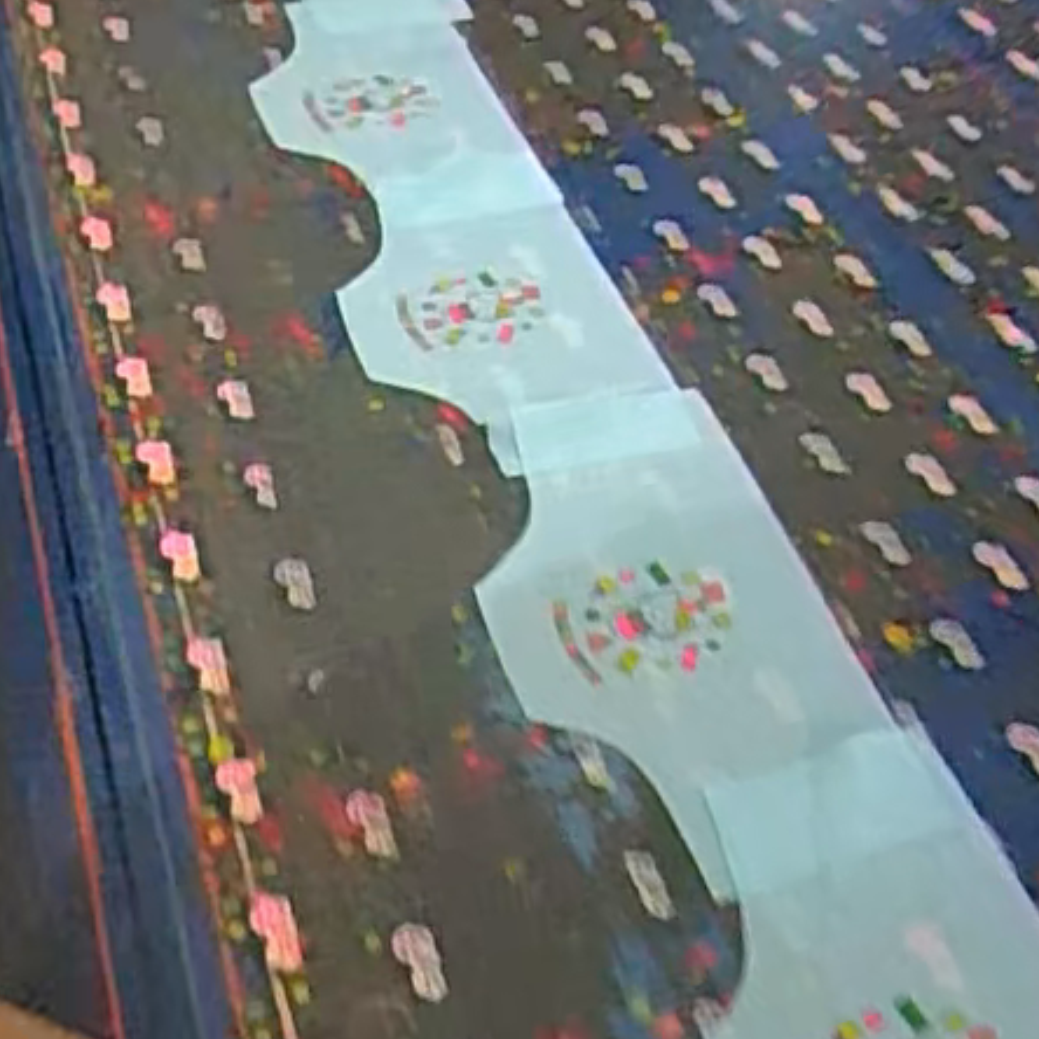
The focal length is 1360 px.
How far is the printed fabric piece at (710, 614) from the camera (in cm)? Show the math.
Endpoints: (525, 409), (723, 902)
True size ≈ 27.3 cm
Size in pixels = √((723 − 525)² + (902 − 409)²) = 531 px
Depth = focal length × true size / size in pixels = 1360 × 27.3 / 531 = 69.9 cm
